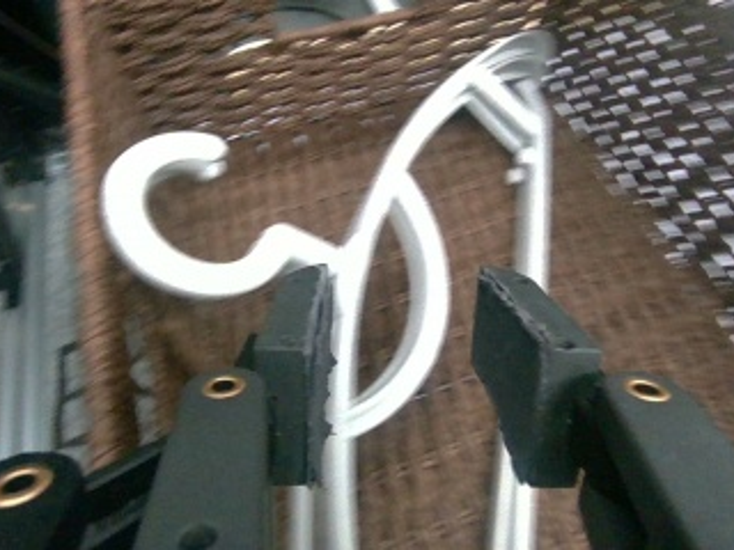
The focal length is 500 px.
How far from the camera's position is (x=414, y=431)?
0.228 m

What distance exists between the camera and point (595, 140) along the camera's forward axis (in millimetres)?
304

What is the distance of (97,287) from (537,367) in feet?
0.370

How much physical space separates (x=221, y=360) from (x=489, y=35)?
253mm

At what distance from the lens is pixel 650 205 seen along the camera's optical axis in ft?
0.916

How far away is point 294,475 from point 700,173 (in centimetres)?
25.3

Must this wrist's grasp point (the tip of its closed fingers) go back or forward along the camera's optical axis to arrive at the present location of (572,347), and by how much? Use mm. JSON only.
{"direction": "back", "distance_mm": 37}

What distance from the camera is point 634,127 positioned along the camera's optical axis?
0.900ft

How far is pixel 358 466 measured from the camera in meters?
0.222

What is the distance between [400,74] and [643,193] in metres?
0.159

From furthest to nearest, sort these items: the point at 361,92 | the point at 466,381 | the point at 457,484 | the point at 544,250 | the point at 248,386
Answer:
the point at 361,92 → the point at 544,250 → the point at 466,381 → the point at 457,484 → the point at 248,386

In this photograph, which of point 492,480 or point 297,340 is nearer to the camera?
point 297,340

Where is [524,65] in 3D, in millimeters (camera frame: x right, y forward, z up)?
(99, 314, 132)

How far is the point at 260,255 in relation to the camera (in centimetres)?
17.8

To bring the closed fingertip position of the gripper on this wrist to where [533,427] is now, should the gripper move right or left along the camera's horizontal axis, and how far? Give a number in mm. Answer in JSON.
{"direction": "right", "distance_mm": 18}

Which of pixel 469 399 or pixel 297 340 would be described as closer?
pixel 297 340

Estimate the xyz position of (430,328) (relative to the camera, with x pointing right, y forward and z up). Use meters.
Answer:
(0.027, 0.215, -0.023)

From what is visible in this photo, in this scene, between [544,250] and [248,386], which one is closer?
[248,386]

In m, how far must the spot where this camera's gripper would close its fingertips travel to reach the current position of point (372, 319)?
0.143

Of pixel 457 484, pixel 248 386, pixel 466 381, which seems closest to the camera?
pixel 248 386

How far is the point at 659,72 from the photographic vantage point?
0.815 feet

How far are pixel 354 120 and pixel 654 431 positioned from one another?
0.290 meters

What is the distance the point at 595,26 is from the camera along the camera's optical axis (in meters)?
0.277

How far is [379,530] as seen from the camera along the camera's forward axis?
21.0cm

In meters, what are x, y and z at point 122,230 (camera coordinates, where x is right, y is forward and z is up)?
(-0.074, 0.150, 0.014)

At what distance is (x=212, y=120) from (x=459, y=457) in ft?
0.743

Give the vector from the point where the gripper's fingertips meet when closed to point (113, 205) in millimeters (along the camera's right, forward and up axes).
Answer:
(-87, 39, 29)
